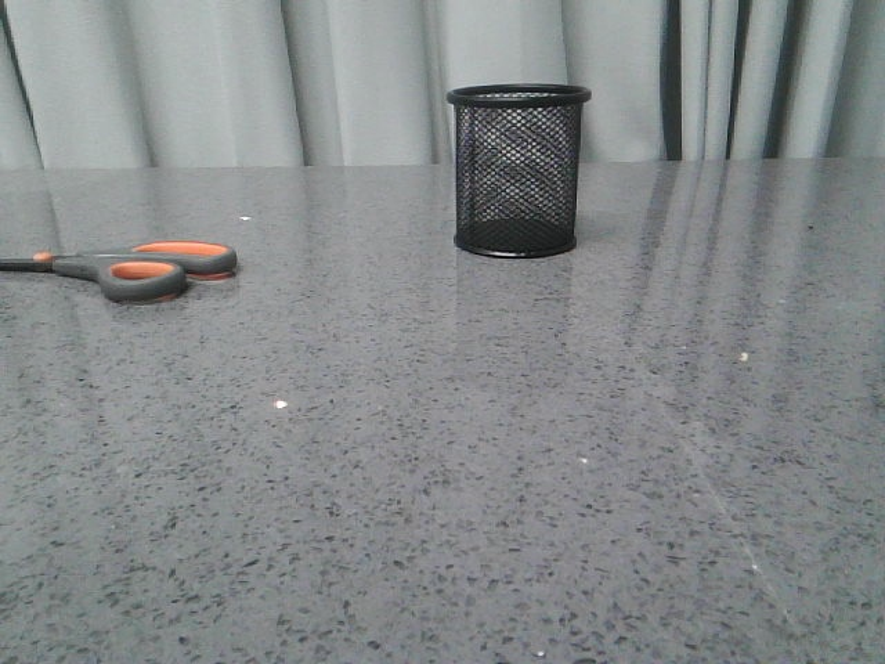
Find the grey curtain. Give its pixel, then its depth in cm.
(172, 82), 71.5 cm
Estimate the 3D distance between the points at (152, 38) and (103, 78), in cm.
7.5
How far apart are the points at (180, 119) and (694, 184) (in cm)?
55.4
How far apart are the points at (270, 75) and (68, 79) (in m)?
0.197
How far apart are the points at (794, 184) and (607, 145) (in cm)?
20.1
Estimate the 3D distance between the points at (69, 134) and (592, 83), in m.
0.540
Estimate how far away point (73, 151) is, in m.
0.692
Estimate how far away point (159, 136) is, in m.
0.733
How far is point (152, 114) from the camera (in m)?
0.725
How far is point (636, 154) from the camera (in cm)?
73.9
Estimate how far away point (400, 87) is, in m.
0.678
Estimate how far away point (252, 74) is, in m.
0.666
